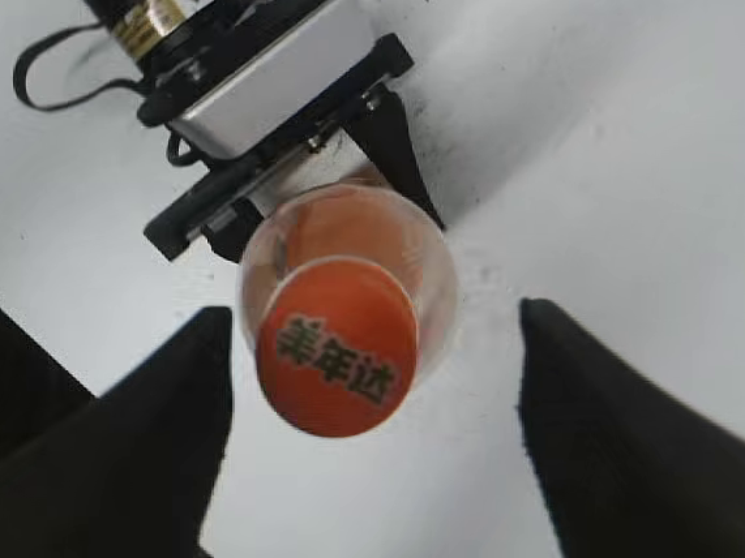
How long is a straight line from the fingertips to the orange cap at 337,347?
0.017 m
